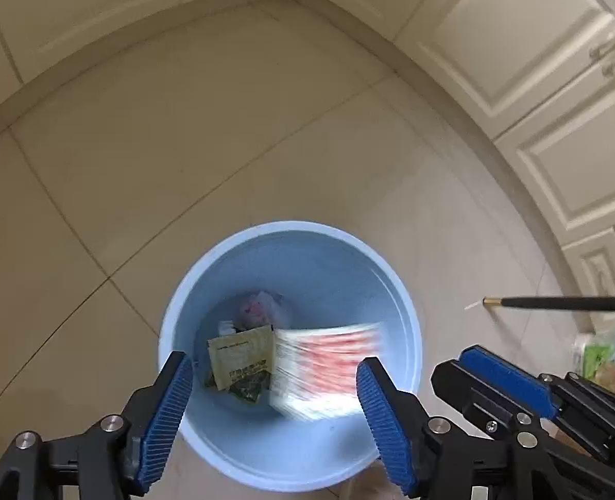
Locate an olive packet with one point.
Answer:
(244,360)

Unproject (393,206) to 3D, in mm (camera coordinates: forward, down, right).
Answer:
(647, -89, 176)

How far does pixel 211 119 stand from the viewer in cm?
55.8

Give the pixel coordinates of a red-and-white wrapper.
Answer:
(323,371)

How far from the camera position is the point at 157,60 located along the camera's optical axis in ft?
1.817

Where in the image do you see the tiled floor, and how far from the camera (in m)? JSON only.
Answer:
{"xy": [170, 165], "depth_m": 0.509}

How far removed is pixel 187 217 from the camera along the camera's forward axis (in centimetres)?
50.1

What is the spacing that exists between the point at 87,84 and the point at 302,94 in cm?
46.1

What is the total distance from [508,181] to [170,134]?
90.9 cm

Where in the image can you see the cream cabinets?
(529,47)

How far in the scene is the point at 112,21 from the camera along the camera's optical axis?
442 millimetres

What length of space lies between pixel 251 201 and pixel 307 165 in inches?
5.37

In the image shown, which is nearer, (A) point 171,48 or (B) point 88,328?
(B) point 88,328

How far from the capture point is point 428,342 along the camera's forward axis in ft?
1.968

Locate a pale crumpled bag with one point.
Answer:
(261, 307)

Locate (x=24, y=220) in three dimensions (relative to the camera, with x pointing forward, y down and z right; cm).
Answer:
(39.8, -6.3, -47.7)

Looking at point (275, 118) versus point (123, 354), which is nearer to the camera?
point (123, 354)

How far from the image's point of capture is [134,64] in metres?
0.535

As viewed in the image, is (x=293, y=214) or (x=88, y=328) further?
(x=293, y=214)

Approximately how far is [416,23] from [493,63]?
24.0cm

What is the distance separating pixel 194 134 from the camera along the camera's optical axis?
53.9 cm

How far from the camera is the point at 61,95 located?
0.466m

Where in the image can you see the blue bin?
(289, 454)
